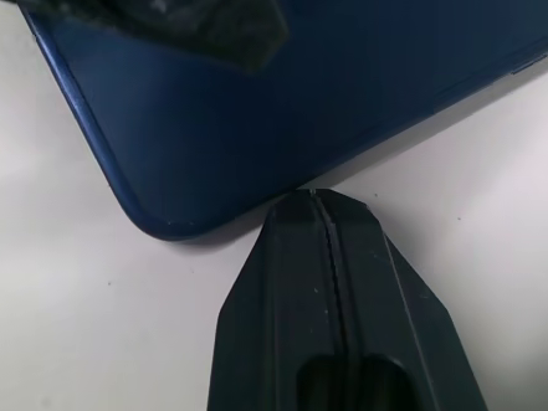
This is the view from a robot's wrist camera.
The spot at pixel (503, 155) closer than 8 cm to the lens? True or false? False
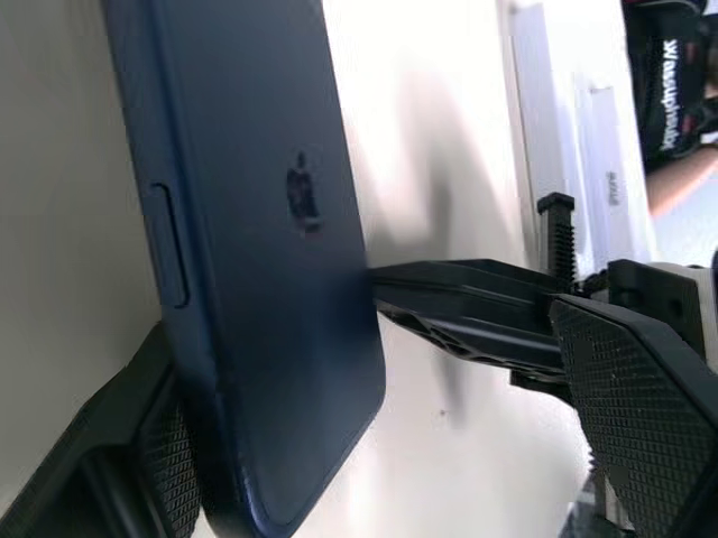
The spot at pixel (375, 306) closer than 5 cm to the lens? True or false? False
